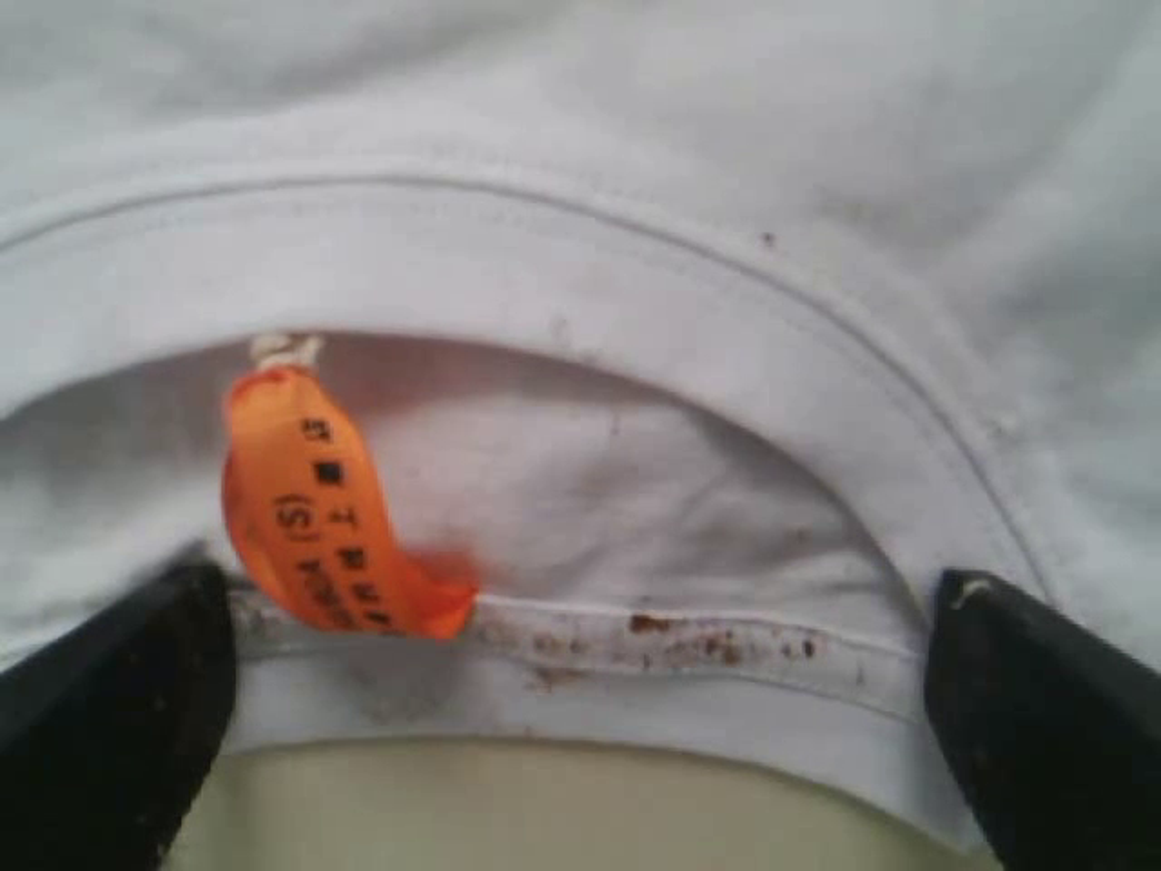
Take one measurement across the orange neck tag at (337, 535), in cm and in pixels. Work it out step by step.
True span ≈ 3.5 cm
Endpoints: (232, 386), (407, 635)
Span in pixels = sqrt((407 - 232)^2 + (635 - 386)^2) = 304 px
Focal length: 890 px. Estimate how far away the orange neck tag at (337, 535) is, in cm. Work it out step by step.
Depth = focal length * true span / span in pixels = 890 * 3.5 / 304 = 10.2 cm
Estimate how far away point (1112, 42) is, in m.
0.11
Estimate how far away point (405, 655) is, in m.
0.12
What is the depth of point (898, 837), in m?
0.14
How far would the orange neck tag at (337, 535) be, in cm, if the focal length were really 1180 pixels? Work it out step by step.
Depth = focal length * true span / span in pixels = 1180 * 3.5 / 304 = 13.6 cm
